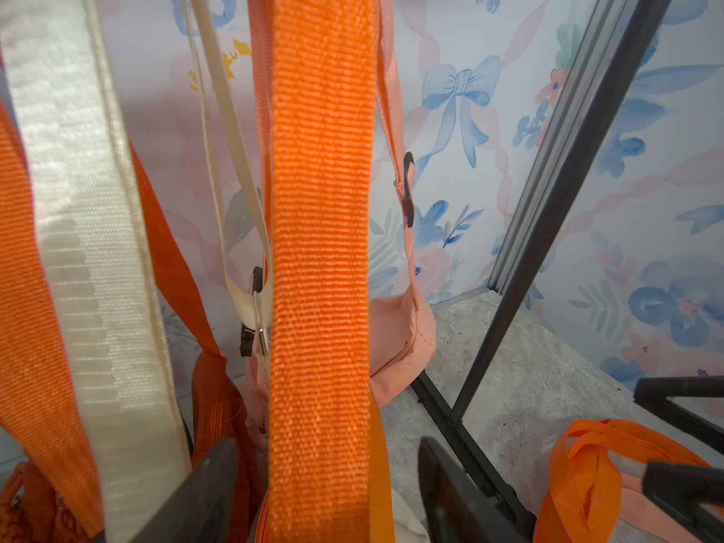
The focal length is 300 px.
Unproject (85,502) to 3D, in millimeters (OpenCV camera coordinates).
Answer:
(-114, 89, 110)

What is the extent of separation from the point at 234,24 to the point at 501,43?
14.71 inches

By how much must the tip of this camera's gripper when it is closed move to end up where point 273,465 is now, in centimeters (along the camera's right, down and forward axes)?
(-1.0, -0.9, -2.4)

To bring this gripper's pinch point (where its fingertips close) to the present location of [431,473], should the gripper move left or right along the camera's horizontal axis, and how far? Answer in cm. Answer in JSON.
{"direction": "right", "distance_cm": 2.9}

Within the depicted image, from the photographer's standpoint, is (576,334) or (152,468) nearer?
(152,468)

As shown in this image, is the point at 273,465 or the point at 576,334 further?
the point at 576,334

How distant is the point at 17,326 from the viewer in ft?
0.29

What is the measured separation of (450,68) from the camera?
1.445 ft

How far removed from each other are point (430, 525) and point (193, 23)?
0.37 m

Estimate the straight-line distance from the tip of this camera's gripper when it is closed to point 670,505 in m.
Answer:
0.15

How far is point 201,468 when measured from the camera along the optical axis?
0.07m

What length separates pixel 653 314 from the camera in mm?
570

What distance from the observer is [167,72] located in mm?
270

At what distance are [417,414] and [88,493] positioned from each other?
0.43 m

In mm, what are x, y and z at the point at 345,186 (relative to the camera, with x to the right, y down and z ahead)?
(-5, -20, 75)

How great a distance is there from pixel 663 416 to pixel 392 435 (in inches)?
12.10

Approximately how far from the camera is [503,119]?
0.54 metres

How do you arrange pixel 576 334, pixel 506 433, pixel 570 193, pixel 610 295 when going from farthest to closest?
pixel 576 334
pixel 610 295
pixel 506 433
pixel 570 193

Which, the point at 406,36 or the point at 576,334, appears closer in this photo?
the point at 406,36

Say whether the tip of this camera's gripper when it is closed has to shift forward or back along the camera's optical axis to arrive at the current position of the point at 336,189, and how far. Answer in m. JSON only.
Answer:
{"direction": "back", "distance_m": 0.019}

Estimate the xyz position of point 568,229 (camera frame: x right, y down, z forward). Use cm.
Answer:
(40.0, -7.6, 65.0)

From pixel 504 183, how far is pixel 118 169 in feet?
2.17

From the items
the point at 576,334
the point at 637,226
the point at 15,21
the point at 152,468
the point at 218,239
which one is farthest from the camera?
the point at 576,334

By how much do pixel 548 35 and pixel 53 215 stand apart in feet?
2.12

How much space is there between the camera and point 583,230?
2.060 feet

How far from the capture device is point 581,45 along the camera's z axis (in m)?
0.54

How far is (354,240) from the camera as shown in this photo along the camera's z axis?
0.252 ft
